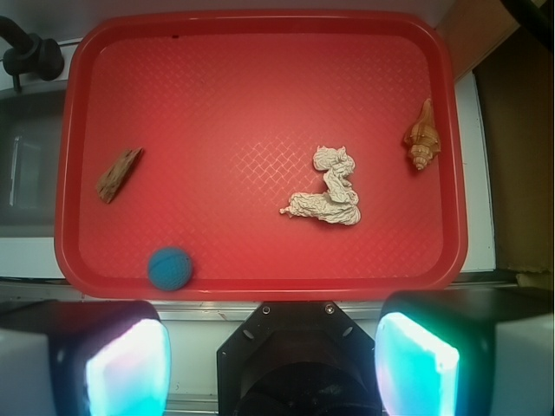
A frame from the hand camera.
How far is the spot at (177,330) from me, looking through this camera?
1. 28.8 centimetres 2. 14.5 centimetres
1.

